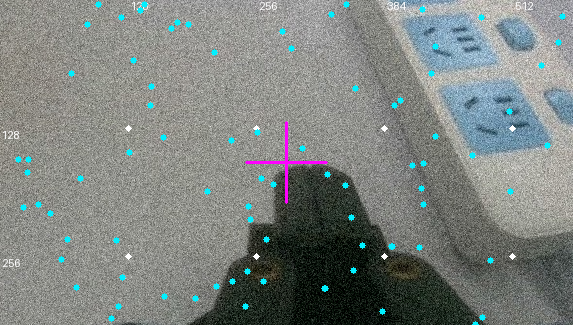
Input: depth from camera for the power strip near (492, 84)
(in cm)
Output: 17.5 centimetres
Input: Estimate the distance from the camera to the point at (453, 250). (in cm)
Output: 16.7 centimetres
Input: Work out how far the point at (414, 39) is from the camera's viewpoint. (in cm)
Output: 18.6 centimetres
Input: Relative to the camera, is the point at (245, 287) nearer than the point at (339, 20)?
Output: yes
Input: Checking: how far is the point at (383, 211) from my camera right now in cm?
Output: 17.4 centimetres
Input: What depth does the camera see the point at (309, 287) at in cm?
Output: 7.9 centimetres
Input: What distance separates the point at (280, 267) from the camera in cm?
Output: 7.1 centimetres
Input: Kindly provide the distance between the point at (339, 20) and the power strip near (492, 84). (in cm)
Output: 9.3 centimetres
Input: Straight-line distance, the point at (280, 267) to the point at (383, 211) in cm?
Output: 11.0 centimetres
